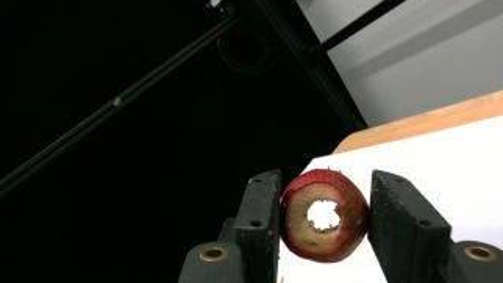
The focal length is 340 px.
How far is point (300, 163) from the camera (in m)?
1.60
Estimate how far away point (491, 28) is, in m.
1.30
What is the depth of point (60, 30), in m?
1.11
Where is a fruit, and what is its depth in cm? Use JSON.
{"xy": [325, 244], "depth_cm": 8.3}
